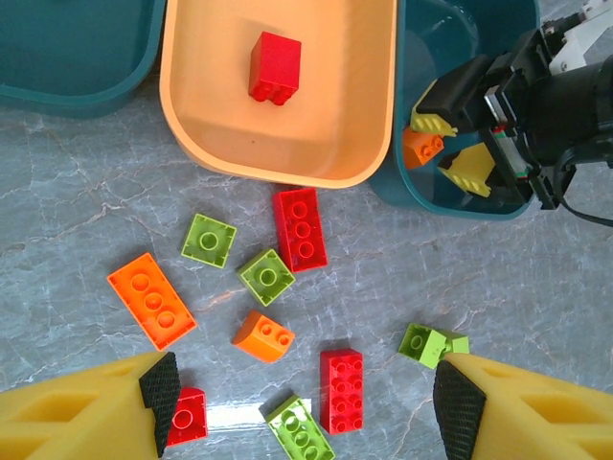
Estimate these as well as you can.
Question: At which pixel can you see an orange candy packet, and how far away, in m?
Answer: The camera can't see the orange candy packet from here.

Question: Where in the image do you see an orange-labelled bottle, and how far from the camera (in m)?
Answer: I can't answer that: there isn't an orange-labelled bottle in the photo.

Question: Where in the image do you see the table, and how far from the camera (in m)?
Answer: column 536, row 287, 0.44 m

